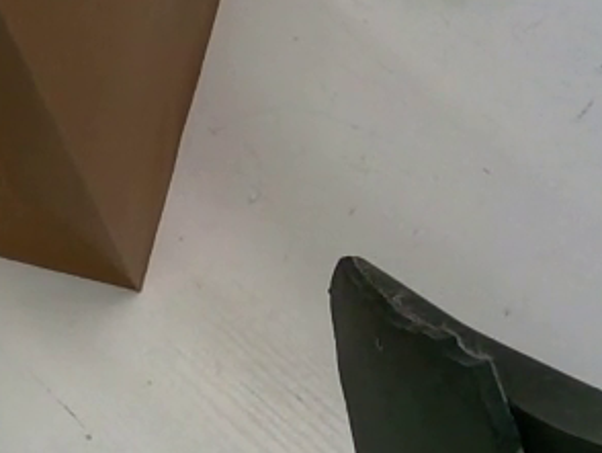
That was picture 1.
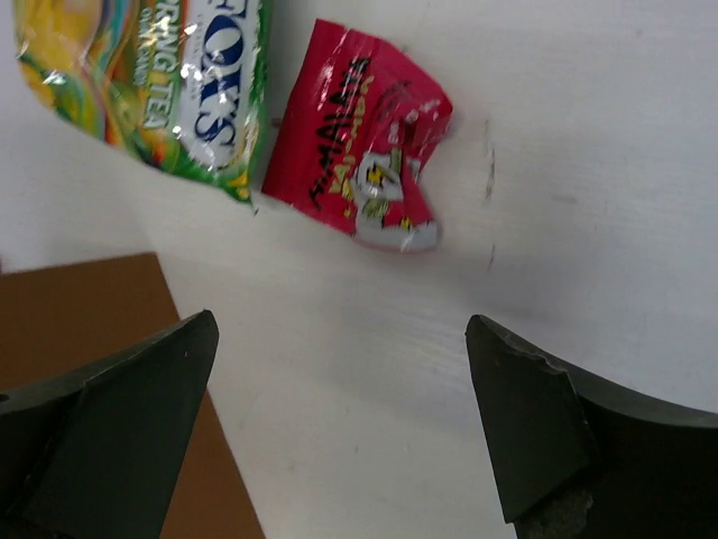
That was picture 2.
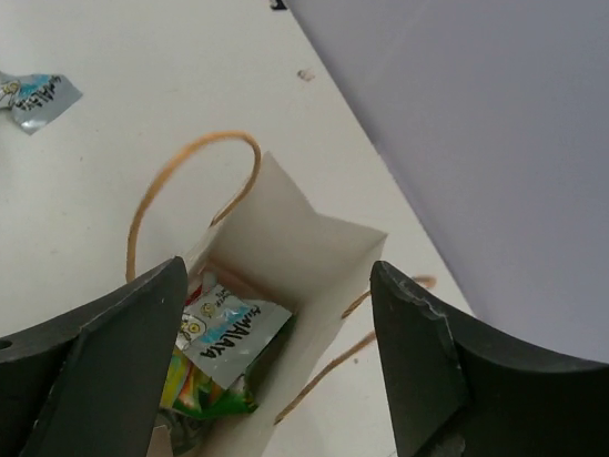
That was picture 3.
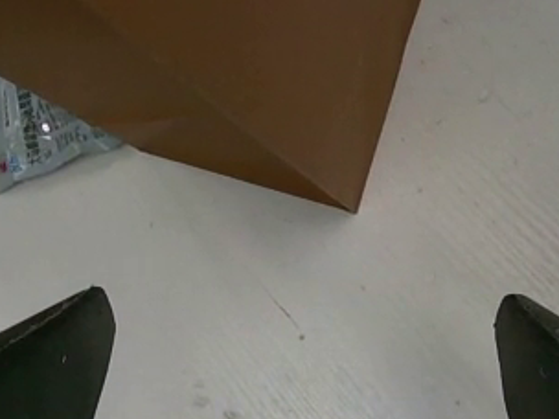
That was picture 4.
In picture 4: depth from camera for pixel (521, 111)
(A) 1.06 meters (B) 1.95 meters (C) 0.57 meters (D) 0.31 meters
D
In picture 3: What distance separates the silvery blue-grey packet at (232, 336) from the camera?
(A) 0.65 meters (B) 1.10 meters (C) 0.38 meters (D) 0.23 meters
C
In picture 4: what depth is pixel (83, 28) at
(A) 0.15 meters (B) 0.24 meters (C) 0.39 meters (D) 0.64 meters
A
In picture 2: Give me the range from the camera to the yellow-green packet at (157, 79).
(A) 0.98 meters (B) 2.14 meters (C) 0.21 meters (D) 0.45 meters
C
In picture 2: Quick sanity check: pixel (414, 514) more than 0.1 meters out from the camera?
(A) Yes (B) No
A
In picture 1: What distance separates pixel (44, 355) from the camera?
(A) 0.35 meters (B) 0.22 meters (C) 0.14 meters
A
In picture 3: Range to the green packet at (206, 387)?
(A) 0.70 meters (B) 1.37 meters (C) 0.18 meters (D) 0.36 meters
D
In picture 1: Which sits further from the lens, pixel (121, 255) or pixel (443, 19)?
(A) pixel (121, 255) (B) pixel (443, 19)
B
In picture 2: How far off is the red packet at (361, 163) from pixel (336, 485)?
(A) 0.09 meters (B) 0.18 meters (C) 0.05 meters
B
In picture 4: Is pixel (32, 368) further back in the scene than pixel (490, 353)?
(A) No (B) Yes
A
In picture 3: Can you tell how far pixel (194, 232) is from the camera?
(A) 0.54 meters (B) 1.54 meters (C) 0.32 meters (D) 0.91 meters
A
